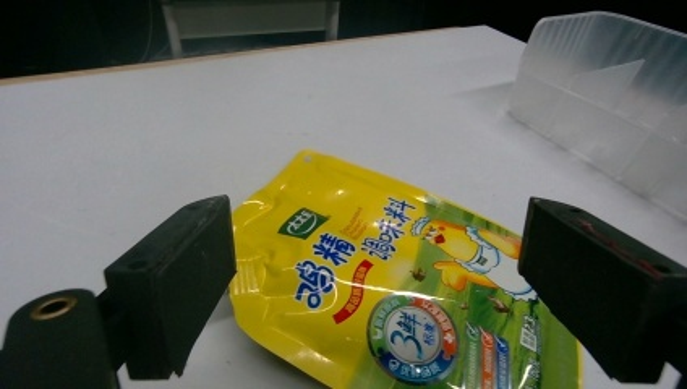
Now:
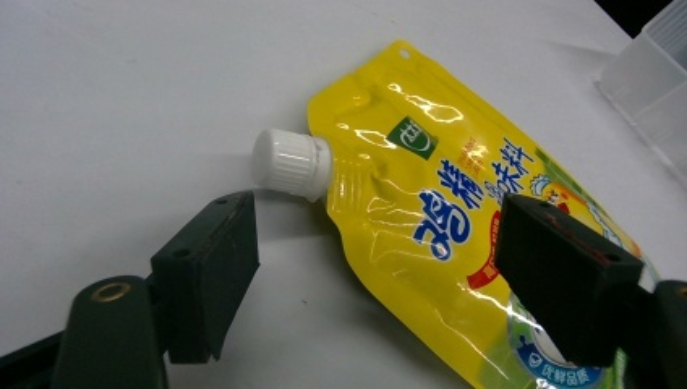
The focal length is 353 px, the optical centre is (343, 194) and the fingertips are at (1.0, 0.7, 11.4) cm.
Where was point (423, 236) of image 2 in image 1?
[302, 295]
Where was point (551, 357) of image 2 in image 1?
[406, 358]
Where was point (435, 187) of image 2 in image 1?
[308, 257]
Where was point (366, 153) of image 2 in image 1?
[262, 247]
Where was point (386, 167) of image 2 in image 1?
[274, 254]
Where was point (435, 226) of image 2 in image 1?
[309, 285]
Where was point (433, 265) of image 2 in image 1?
[308, 313]
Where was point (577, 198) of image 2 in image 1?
[456, 226]
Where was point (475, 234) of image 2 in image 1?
[338, 283]
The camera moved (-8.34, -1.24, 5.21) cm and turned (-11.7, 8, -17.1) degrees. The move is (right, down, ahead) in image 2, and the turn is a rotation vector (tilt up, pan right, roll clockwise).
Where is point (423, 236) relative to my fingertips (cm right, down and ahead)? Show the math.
Match in image 1: (302, 295)
Lens distortion: small
Without the rotation = (302, 295) rotated by (11.7, -8, 17.1) degrees = (236, 200)
Parallax in x = 236 - 423 = -187 px
Pixels from centre = 236 - 343 = -107 px
Depth = (focal length × move right - pixels from centre × move ahead) / parallax = (353 × (-8.34) - (-107) × 5.21) / (-187) = (-2944.02 - (-557.47)) / (-187) = -2386.55 / (-187) = 12.8 cm
Right of the camera = (x - centre x) × depth / focal length = (423 - 343) × 12.8 / 353 = 2.9 cm
Down from the camera = (y - centre y) × depth / focal length = (236 - 194) × 12.8 / 353 = 1.5 cm
Offset = (right, down, depth) - fingertips = (2.9, 1.5, 12.8) - (1.0, 0.7, 11.4) = (1.9, 0.8, 1.4) cm
Between the fingers? maybe
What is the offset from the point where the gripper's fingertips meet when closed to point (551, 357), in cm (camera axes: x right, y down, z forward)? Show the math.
Match in image 1: (406, 358)
Lens distortion: small
Without the rotation = (406, 358) rotated by (11.7, -8, 17.1) degrees = (317, 280)
Parallax in x = 317 - 551 = -234 px
Pixels from centre = 317 - 343 = -26 px
Depth = (focal length × move right - pixels from centre × move ahead) / parallax = (353 × (-8.34) - (-26) × 5.21) / (-234) = (-2944.02 - (-135.46)) / (-234) = -2808.56 / (-234) = 12.0 cm
Right of the camera = (x - centre x) × depth / focal length = (551 - 343) × 12.0 / 353 = 7.1 cm
Down from the camera = (y - centre y) × depth / focal length = (357 - 194) × 12.0 / 353 = 5.5 cm
Offset = (right, down, depth) - fingertips = (7.1, 5.5, 12.0) - (1.0, 0.7, 11.4) = (6.1, 4.8, 0.6) cm
Between the fingers? no
